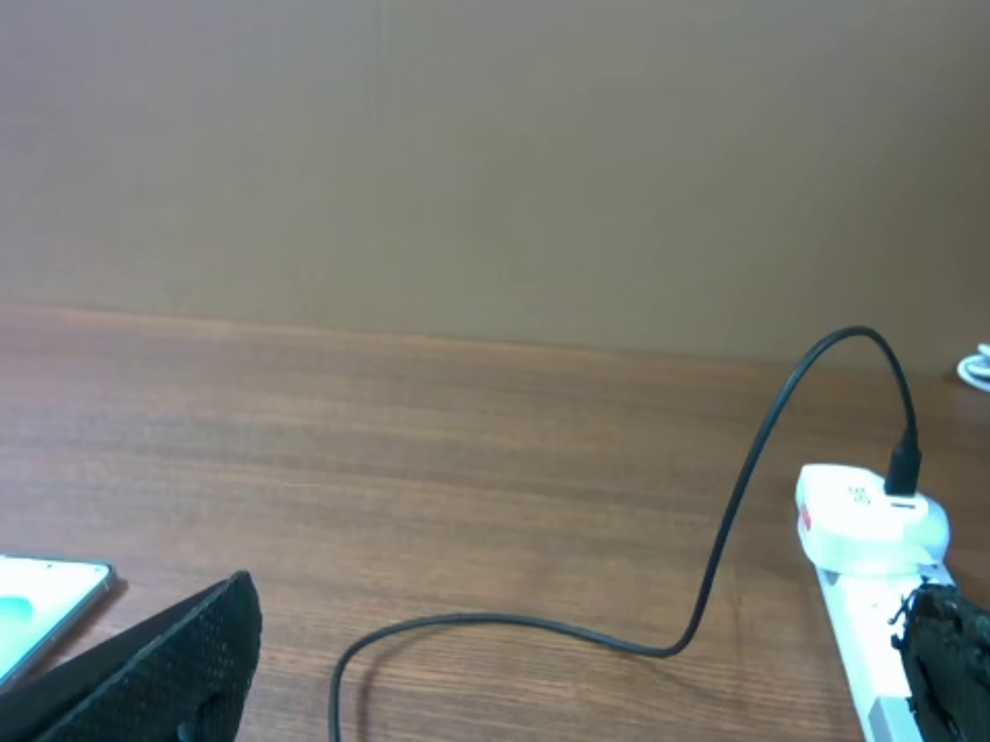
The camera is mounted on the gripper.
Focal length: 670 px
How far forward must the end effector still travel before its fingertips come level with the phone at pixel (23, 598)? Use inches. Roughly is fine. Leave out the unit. 7
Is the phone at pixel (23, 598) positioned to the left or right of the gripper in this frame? left
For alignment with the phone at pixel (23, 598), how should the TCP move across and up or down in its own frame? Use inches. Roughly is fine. left by 11, down by 6
